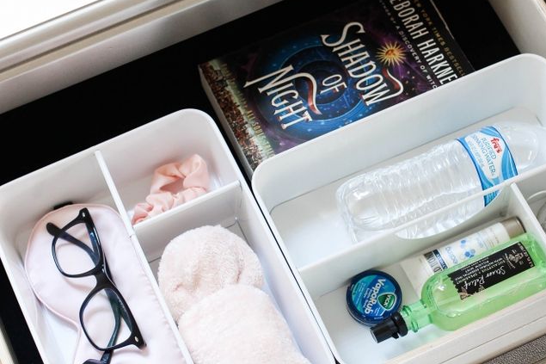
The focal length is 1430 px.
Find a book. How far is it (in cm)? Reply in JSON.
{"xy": [331, 71], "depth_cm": 121.9}
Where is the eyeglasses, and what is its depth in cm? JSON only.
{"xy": [103, 296], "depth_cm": 114.5}
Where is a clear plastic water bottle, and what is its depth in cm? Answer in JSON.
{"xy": [448, 178], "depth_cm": 120.1}
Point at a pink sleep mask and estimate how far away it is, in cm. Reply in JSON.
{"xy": [99, 312], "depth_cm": 114.1}
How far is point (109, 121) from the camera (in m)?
1.227
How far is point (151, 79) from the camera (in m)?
1.246
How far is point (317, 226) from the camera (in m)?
1.187
